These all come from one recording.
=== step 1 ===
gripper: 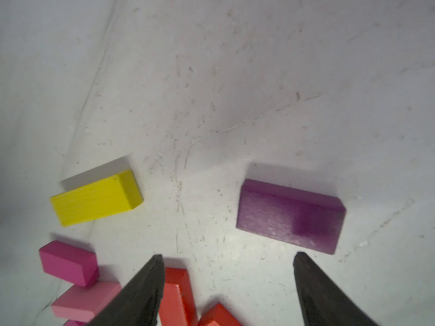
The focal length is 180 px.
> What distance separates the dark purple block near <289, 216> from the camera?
The dark purple block near <289, 216> sits about 108 millimetres away.
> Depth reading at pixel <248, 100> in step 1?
The camera is 113 millimetres from pixel <248, 100> in step 1.
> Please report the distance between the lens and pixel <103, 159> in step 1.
Estimated at 165 millimetres.
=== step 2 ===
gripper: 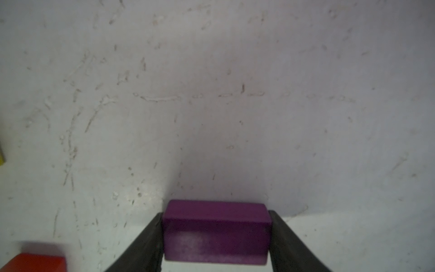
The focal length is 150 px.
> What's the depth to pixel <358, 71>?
It's about 83 millimetres away.
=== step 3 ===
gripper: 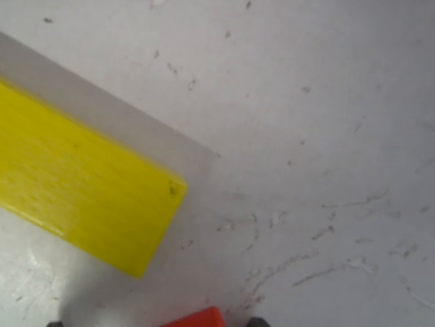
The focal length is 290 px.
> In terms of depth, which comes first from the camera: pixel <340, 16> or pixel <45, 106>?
Pixel <45, 106> is nearer the lens.
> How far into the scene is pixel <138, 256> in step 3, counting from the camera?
Roughly 75 millimetres from the viewpoint.
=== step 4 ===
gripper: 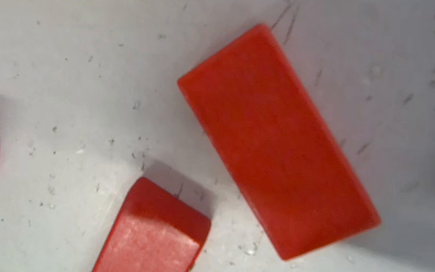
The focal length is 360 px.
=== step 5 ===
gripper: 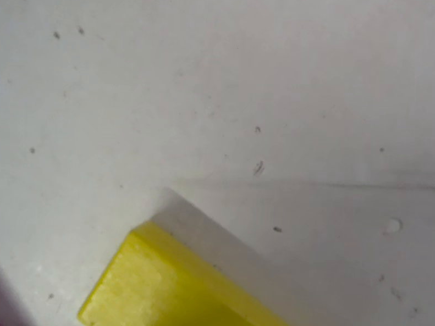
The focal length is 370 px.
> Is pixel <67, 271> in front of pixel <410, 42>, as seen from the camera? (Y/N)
N.
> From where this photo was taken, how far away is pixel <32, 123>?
That's 118 millimetres.
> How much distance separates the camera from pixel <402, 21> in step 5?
Its depth is about 96 millimetres.
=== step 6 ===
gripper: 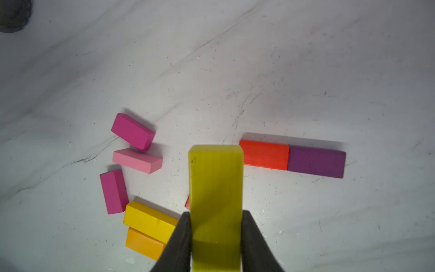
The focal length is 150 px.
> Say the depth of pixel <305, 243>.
Maybe 197 millimetres.
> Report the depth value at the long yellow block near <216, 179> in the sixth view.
About 80 millimetres.
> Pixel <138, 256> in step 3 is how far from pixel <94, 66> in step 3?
About 53 millimetres.
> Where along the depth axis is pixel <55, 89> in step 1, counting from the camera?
Roughly 163 millimetres from the viewpoint.
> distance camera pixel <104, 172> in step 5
That's 115 millimetres.
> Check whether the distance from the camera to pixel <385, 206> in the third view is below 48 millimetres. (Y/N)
N.
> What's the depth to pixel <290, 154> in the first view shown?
112 millimetres or so.
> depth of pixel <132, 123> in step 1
It's about 146 millimetres away.
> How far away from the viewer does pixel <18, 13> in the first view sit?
Roughly 157 millimetres from the viewpoint.
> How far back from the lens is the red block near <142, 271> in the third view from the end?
Maybe 121 millimetres.
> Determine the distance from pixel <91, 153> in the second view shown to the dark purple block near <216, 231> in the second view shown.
Just about 82 millimetres.
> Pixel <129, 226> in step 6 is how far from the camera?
Depth: 230 millimetres.
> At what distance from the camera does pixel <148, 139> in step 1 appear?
The depth is 145 millimetres.
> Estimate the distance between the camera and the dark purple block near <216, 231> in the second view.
84 millimetres.
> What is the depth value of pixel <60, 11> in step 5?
Approximately 114 millimetres.
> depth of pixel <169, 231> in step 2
It's about 84 millimetres away.
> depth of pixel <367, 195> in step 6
About 182 millimetres from the camera.
